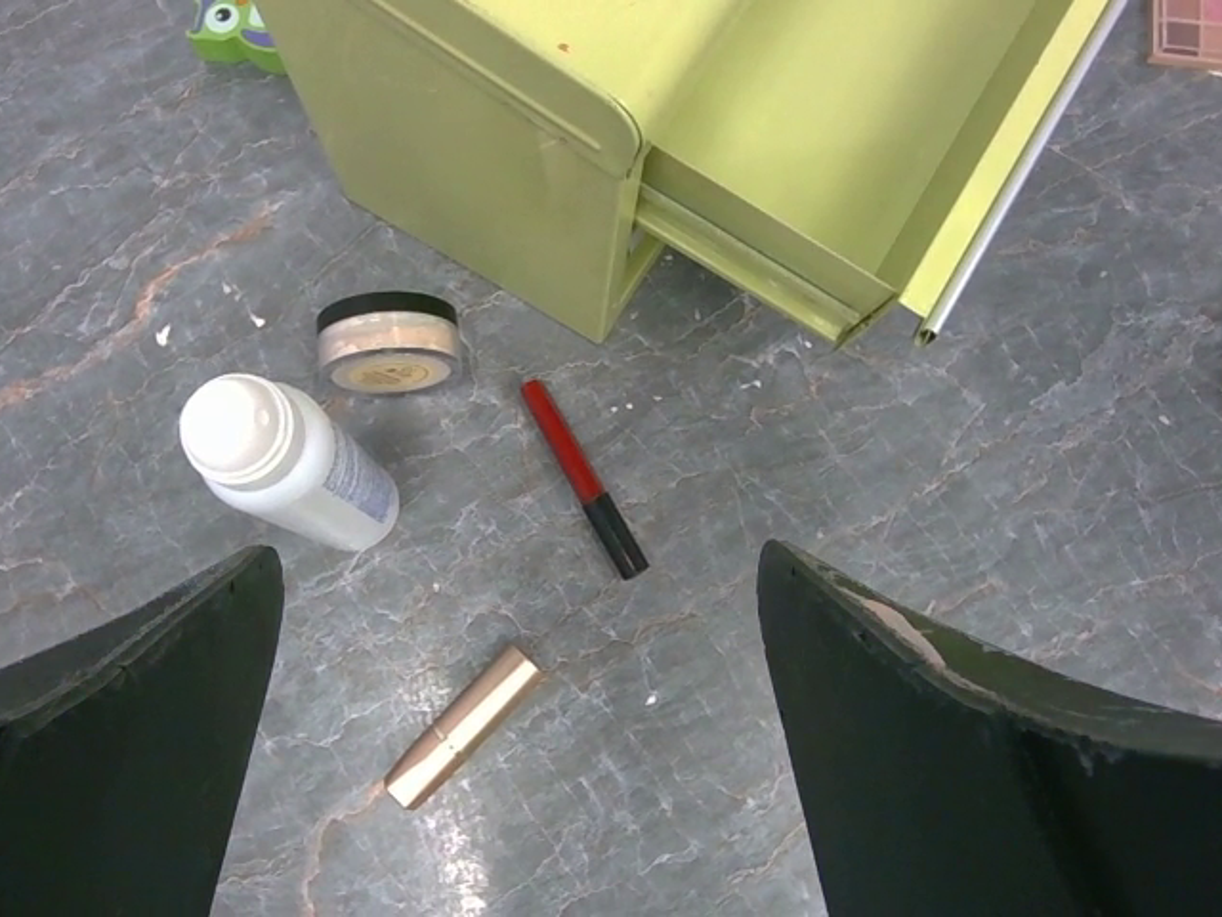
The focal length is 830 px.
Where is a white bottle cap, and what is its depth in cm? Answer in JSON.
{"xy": [235, 428], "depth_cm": 23.4}
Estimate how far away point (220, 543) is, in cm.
38.1
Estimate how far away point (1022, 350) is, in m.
0.385
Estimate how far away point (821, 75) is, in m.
0.333
